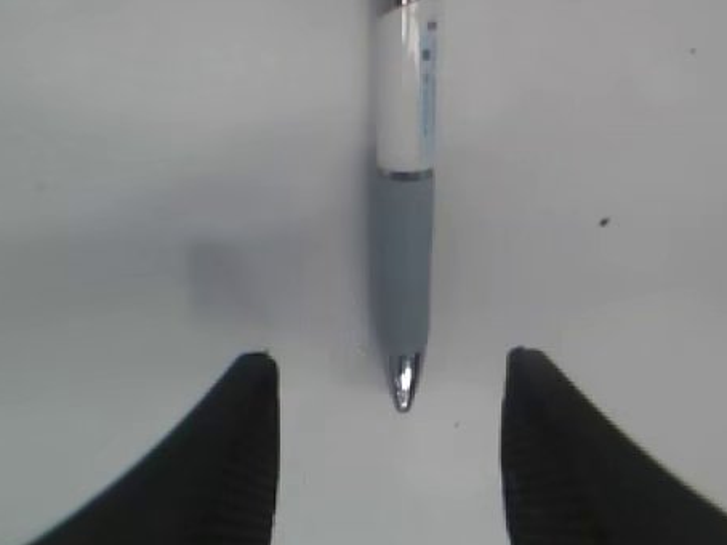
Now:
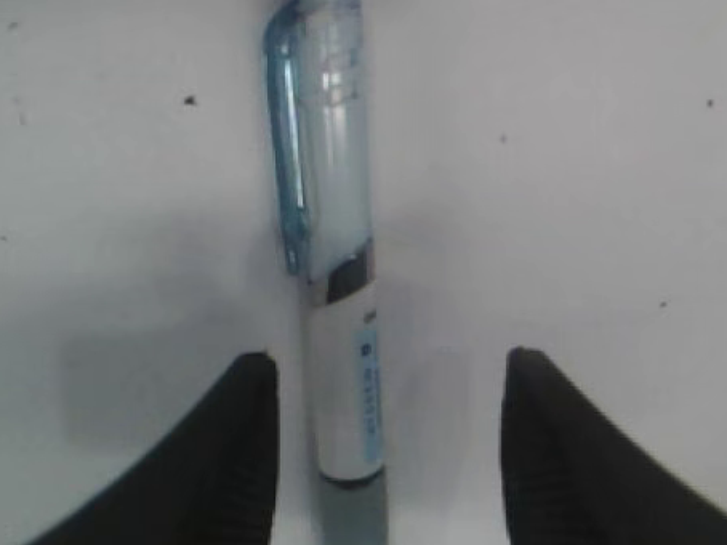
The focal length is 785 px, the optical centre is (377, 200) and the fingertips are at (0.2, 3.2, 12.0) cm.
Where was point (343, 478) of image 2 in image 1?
[398, 170]
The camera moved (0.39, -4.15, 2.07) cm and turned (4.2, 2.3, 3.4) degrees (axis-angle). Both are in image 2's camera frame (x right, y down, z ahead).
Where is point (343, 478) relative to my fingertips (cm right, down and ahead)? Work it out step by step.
Same point in image 1: (398, 170)
Lens distortion: small
Without the rotation = (398, 170) rotated by (-4.2, -2.3, -3.4) degrees = (366, 227)
Shift in y = 227 - 478 = -251 px
Pixels from centre = 227 - 200 = 27 px
Depth = (focal length × move down - pixels from centre × move ahead) / shift = (785 × (-4.15) - 27 × 2.07) / (-251) = (-3257.75 - 55.89) / (-251) = -3313.64 / (-251) = 13.2 cm
Right of the camera = (x - centre x) × depth / focal length = (343 - 377) × 13.2 / 785 = -0.6 cm
Down from the camera = (y - centre y) × depth / focal length = (478 - 200) × 13.2 / 785 = 4.7 cm
Offset = (right, down, depth) - fingertips = (-0.6, 4.7, 13.2) - (0.2, 3.2, 12.0) = (-0.8, 1.5, 1.2) cm
If I closed now, would that point be between the fingertips? maybe
